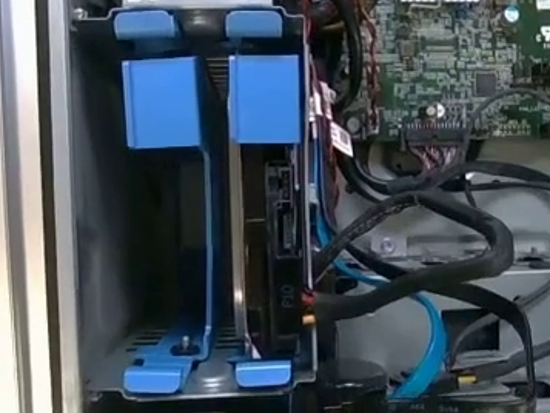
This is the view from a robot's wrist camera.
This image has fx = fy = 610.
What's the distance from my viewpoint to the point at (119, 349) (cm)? 21.6 cm
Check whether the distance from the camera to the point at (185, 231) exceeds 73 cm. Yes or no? no
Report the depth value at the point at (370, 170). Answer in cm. 33.0 cm
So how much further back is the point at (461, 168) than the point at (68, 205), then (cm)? 14.0 cm
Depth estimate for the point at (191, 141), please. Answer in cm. 18.3 cm
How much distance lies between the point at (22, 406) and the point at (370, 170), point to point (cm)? 22.7 cm
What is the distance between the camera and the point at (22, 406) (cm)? 32.7 cm
